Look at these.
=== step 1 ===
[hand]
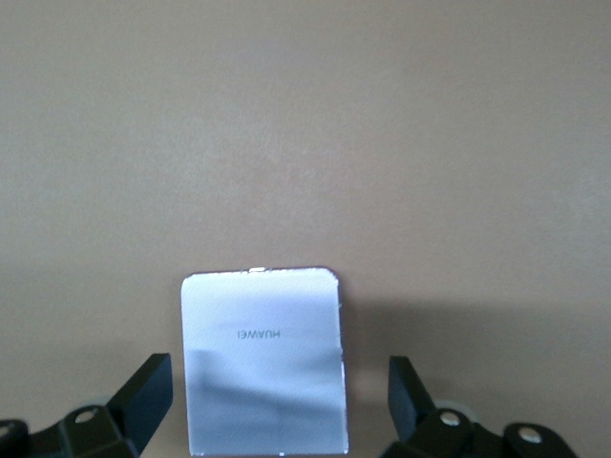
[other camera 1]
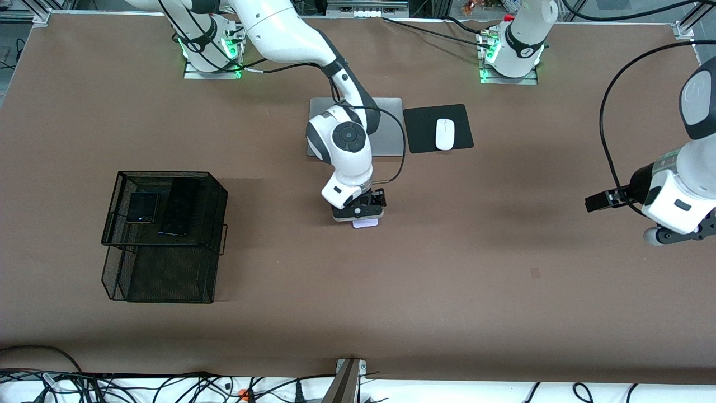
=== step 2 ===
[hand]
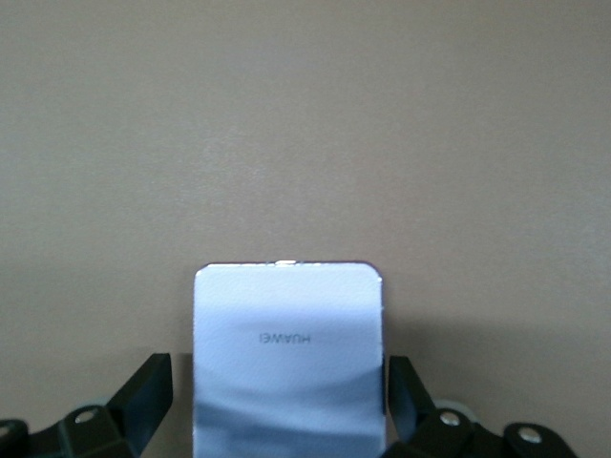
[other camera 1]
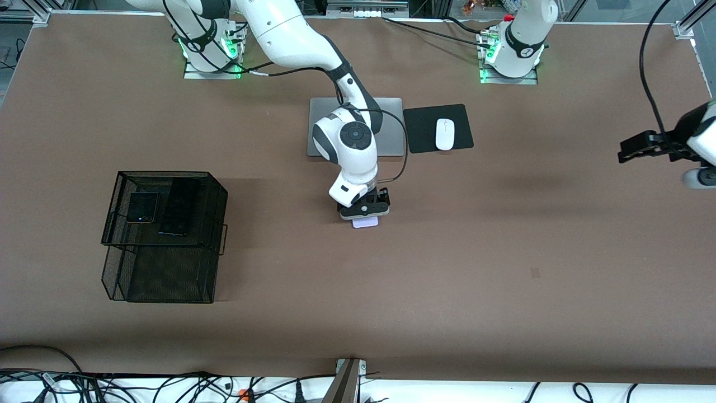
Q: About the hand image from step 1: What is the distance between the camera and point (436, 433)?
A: Maybe 9.9 centimeters.
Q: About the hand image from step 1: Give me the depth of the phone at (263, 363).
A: Estimated at 16.8 centimeters.
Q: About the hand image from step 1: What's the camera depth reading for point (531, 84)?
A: Close to 18.6 centimeters.
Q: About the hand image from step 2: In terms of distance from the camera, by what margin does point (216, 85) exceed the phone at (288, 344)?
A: Approximately 3.1 centimeters.
